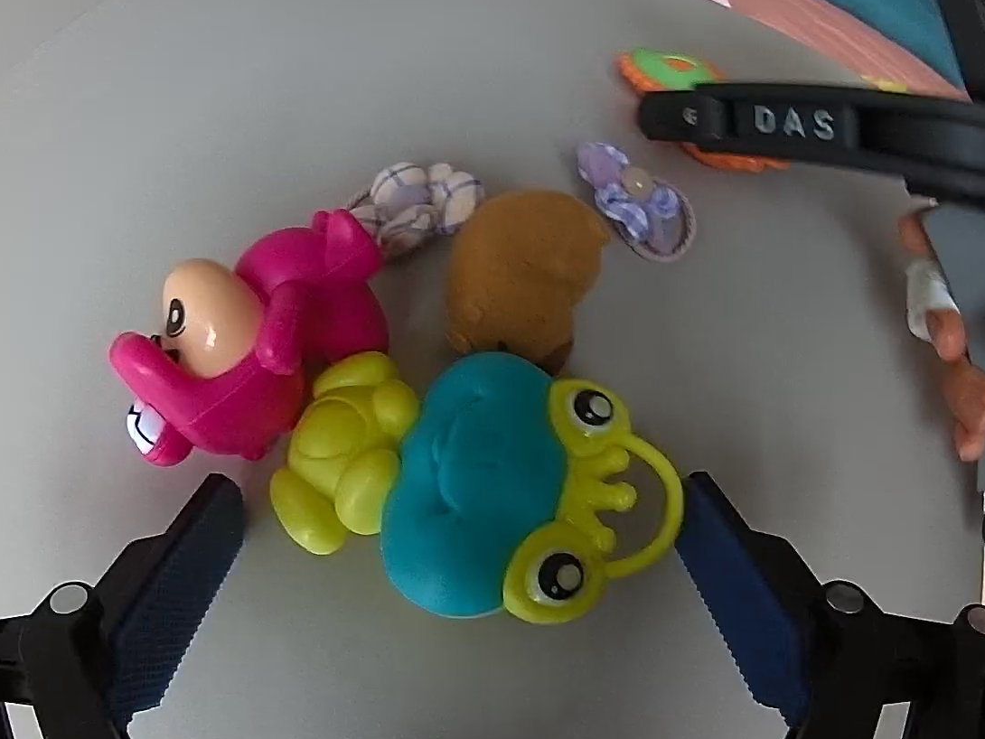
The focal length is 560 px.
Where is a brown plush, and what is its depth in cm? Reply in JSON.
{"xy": [521, 271], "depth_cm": 12.2}
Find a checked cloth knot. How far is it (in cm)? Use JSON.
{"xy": [414, 205], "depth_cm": 14.3}
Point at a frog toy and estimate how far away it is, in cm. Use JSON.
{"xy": [484, 489], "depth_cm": 9.3}
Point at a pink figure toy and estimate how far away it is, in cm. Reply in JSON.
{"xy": [269, 354], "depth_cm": 9.7}
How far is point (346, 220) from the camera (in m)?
0.112
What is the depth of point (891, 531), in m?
0.124
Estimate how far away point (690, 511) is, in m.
0.101
